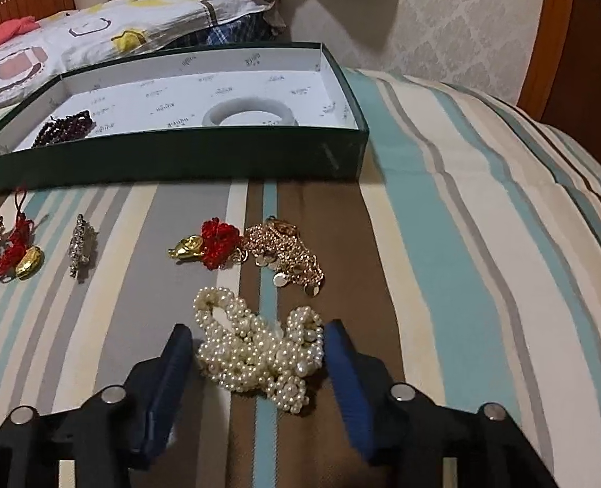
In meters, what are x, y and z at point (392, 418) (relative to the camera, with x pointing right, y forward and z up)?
(0.024, 0.070, -0.042)

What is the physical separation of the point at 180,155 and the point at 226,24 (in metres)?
0.75

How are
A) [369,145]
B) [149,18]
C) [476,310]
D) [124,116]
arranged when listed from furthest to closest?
1. [149,18]
2. [124,116]
3. [369,145]
4. [476,310]

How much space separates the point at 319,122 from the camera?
24.2 cm

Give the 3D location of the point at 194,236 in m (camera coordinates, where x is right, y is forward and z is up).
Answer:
(-0.051, 0.152, 0.004)

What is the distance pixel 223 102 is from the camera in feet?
0.79

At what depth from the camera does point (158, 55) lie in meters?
0.30

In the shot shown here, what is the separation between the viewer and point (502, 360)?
12.1cm

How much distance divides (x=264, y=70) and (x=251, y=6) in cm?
63.8

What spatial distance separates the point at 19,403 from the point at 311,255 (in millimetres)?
150

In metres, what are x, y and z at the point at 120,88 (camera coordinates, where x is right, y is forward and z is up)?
(-0.201, 0.302, 0.183)

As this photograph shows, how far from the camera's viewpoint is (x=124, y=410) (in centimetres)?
6.3

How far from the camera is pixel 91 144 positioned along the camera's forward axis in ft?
0.52

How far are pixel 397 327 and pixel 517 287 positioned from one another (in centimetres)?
8.3

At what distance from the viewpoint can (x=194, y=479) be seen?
0.08 meters

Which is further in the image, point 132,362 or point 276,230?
point 276,230

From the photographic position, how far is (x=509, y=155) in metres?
0.25

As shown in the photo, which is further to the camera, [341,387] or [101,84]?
[101,84]

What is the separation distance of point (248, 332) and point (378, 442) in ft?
0.22

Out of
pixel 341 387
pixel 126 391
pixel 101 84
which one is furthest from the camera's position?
pixel 101 84

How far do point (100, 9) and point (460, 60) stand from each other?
4.431 ft

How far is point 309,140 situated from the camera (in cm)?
17.1

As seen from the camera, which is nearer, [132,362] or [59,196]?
[132,362]
